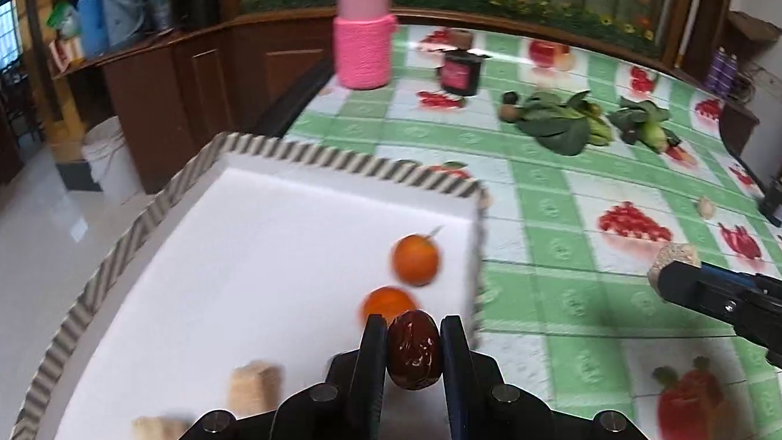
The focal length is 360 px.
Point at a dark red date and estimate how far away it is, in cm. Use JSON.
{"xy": [413, 356], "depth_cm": 11.0}
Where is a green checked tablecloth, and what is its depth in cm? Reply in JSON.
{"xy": [589, 328], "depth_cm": 21.5}
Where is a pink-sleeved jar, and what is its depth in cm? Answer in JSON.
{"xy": [363, 40], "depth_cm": 40.1}
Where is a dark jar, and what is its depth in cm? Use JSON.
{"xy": [462, 72], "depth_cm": 43.8}
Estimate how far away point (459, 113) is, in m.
0.420
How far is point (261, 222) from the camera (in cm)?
24.7
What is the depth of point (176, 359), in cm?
16.4
